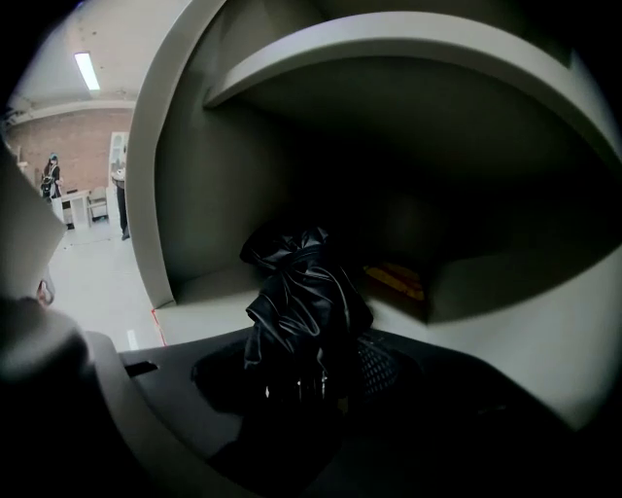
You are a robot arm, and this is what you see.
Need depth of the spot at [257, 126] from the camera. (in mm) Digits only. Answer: 113
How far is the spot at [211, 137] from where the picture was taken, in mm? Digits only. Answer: 91
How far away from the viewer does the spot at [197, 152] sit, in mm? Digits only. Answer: 91
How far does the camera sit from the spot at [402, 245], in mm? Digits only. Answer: 321
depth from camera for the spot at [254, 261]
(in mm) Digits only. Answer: 132
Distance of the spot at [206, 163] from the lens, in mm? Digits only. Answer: 103
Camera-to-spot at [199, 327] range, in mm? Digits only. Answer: 108
